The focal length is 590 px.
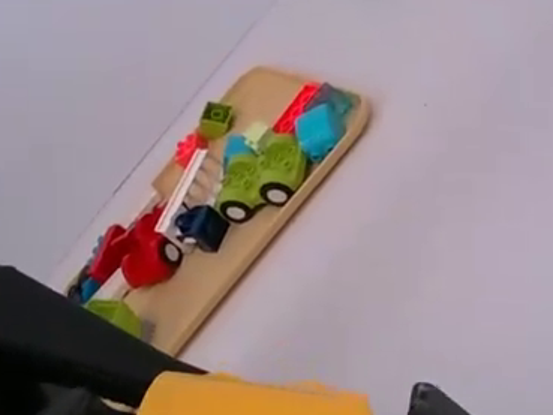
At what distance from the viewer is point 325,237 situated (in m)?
0.45

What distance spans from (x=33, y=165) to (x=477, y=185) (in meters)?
0.56

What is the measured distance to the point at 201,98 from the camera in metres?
0.79

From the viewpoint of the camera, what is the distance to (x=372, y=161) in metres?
0.46

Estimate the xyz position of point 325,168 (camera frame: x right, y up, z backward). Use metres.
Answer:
(0.040, 0.032, -0.484)

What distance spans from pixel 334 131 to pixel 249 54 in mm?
322

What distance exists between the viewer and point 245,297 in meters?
0.47

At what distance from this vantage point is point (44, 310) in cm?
11.8

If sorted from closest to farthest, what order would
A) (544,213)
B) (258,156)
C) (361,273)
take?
(544,213) < (361,273) < (258,156)

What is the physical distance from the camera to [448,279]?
13.81 inches

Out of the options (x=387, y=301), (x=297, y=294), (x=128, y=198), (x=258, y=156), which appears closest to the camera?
(x=387, y=301)

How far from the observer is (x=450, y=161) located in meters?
0.41

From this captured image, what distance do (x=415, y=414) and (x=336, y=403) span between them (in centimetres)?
1.7

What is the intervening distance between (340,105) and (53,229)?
450 mm

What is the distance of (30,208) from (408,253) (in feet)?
1.77

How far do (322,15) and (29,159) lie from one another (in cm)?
40.2

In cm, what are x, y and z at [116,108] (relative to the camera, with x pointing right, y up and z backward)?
(-21.0, 12.9, -75.9)

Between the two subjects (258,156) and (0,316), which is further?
(258,156)

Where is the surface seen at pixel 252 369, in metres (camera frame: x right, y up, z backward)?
(-0.017, -0.115, -0.418)

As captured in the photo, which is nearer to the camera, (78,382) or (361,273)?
(78,382)

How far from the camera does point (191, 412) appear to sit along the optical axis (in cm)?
8.0

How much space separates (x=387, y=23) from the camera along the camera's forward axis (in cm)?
57.3

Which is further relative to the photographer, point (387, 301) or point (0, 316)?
point (387, 301)
